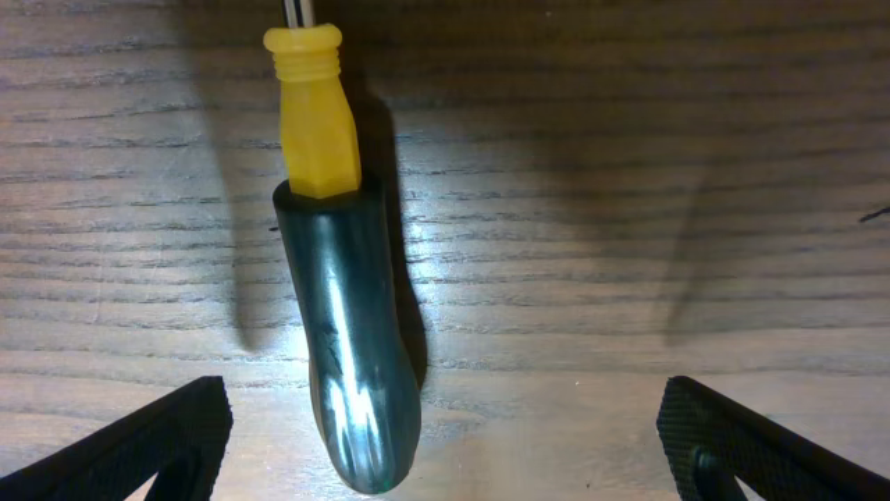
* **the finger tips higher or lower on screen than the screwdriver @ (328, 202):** Lower.
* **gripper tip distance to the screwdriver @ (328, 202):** 52 millimetres.
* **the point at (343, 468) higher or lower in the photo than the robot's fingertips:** Lower.
